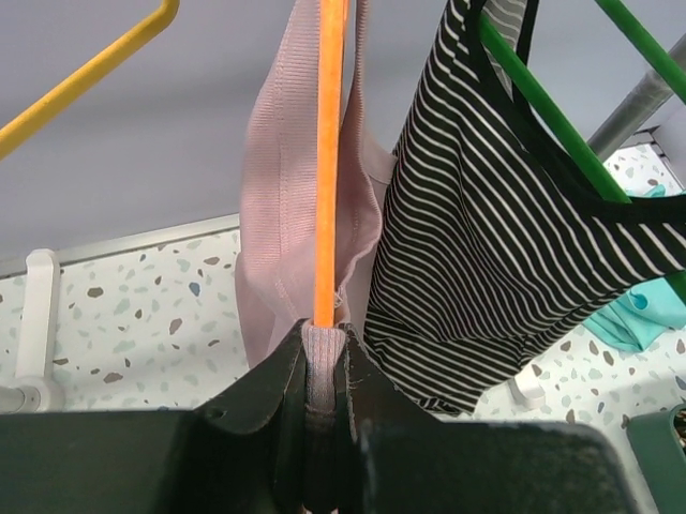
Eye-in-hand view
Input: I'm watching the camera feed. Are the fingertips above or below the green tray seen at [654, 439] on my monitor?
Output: above
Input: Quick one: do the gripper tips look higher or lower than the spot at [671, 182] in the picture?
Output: lower
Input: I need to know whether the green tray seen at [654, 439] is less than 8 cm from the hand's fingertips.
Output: no
